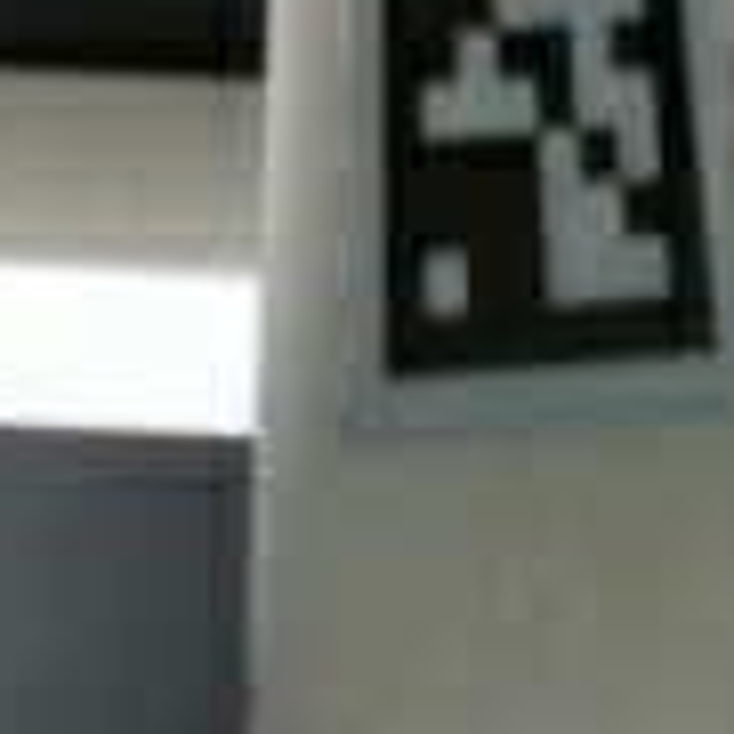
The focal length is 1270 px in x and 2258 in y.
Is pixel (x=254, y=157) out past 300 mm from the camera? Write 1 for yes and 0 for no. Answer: 0
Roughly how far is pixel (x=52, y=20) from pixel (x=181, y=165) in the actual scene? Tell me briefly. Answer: About 31 mm apart.
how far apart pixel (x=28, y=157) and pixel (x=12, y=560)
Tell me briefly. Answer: Just about 81 mm.
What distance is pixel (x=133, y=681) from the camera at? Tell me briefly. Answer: Maybe 297 mm.
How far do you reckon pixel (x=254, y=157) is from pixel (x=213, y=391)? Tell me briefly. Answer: About 23 mm apart.
